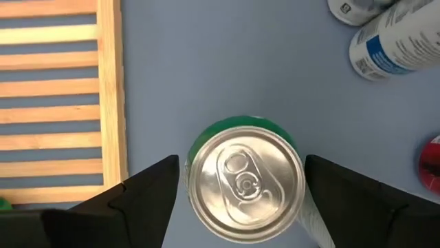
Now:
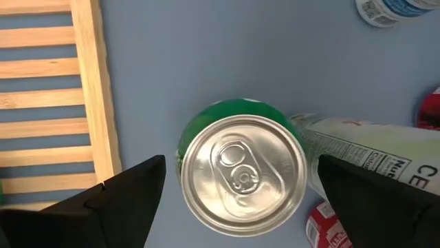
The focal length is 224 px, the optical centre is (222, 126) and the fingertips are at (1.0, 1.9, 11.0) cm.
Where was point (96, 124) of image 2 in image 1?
[110, 164]
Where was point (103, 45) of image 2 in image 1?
[123, 93]
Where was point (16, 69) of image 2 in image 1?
[45, 114]
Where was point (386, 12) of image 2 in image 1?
[377, 69]
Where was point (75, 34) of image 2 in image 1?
[100, 85]
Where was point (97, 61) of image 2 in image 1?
[116, 108]
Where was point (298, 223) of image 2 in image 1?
out of view
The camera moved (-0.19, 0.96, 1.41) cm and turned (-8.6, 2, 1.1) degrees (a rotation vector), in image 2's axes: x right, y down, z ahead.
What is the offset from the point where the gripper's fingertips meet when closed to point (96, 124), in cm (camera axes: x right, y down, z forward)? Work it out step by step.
Same point in image 1: (110, 164)
Lens distortion: small
Corrected for the turn = (110, 164) rotated by (8.6, -2, -1.1) degrees = (102, 133)
Shift in y = 133 - 124 = 9 px, too small to triangulate
Depth ≈ 19.5 cm
Right of the camera = (x - centre x) × depth / focal length = (96 - 222) × 19.5 / 224 = -11.0 cm
Down from the camera = (y - centre y) × depth / focal length = (124 - 126) × 19.5 / 224 = -0.2 cm
Offset = (right, down, depth) - fingertips = (-11.0, -0.2, 19.5) - (1.0, 1.9, 11.0) = (-12.0, -2.1, 8.5) cm
Between the fingers? no
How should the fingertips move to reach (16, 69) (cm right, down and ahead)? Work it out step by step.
Same point in image 1: (45, 114)
Lens distortion: small
Corrected for the turn = (45, 114) rotated by (8.6, -2, -1.1) degrees = (28, 83)
Shift in y = 83 - 69 = 14 px
Pixels from centre = 83 - 126 = -43 px
Depth = (focal length × move down - pixels from centre × move ahead) / shift = (224 × 0.96 - (-43) × 1.41) / 14 = (215.04 - (-60.63)) / 14 = 275.67 / 14 = 19.7 cm
Right of the camera ≈ -18.4 cm
Down from the camera ≈ -5.1 cm
Offset = (right, down, depth) - fingertips = (-18.4, -5.1, 19.7) - (1.0, 1.9, 11.0) = (-19.4, -7.0, 8.7) cm
Between the fingers? no
